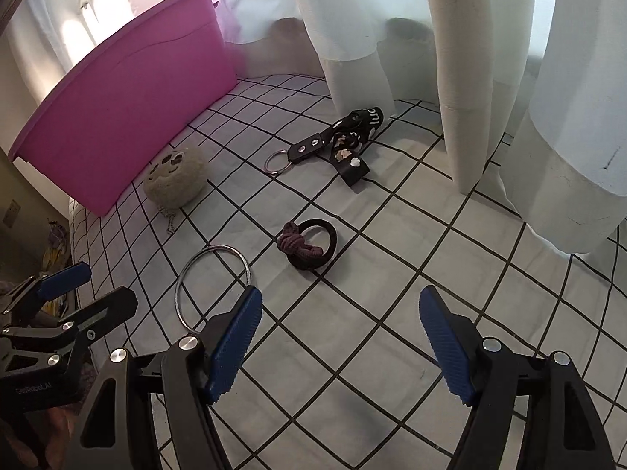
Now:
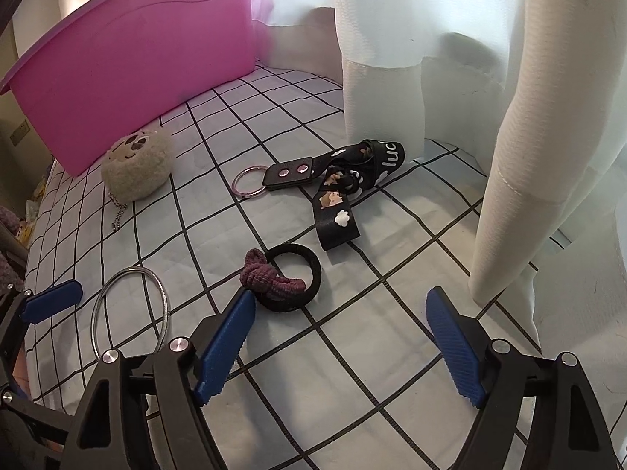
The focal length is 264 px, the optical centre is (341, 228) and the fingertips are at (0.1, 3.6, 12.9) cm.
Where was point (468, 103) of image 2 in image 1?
[418, 66]
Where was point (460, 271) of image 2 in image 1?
[444, 178]
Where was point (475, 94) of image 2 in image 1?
[421, 58]
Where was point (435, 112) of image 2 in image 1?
[396, 79]
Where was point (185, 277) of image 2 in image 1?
[252, 238]
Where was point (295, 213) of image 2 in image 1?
[321, 172]
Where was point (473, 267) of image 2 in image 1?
[452, 172]
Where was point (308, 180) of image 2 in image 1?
[321, 149]
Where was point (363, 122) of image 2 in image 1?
[347, 100]
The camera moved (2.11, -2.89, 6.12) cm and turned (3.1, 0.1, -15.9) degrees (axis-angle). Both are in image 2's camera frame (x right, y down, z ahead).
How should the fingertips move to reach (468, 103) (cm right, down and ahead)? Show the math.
In image 1: (418, 66)
Lens distortion: too large to triangulate
Depth: about 16.2 cm
Right of the camera: about 9.3 cm
Down from the camera: about -9.2 cm
Offset = (right, down, depth) - fingertips = (9.3, -9.2, 16.2) - (0.1, 3.6, 12.9) = (9.2, -12.8, 3.3) cm
Between the fingers? no
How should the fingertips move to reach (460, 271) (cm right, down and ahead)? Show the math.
In image 1: (444, 178)
Lens distortion: too large to triangulate
Depth: about 12.8 cm
Right of the camera: about 6.3 cm
Down from the camera: about 2.3 cm
Offset = (right, down, depth) - fingertips = (6.3, 2.3, 12.8) - (0.1, 3.6, 12.9) = (6.2, -1.3, -0.1) cm
Between the fingers? no
